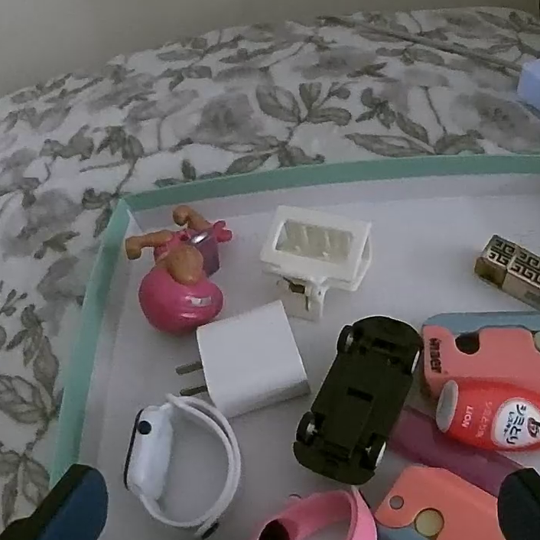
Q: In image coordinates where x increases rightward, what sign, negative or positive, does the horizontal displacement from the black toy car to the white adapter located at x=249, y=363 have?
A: negative
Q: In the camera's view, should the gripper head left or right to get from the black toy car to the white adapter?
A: left
